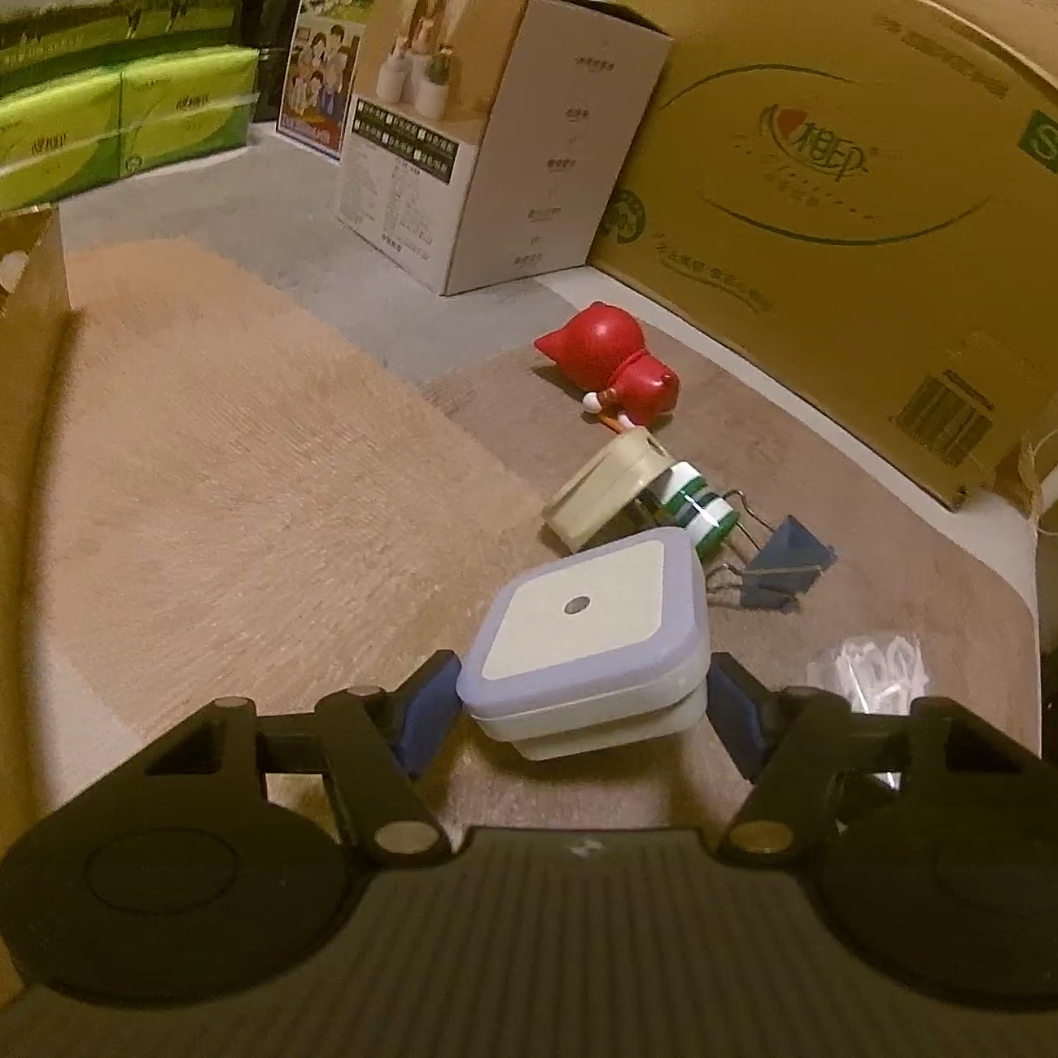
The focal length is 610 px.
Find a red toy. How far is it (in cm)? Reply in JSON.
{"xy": [599, 351], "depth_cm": 28.5}
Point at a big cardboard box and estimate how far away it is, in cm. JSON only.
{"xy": [495, 192], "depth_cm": 29.8}
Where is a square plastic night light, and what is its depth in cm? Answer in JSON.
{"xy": [590, 652], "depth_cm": 13.1}
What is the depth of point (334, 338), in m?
0.28
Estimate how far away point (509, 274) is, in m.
0.36
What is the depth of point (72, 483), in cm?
17.3
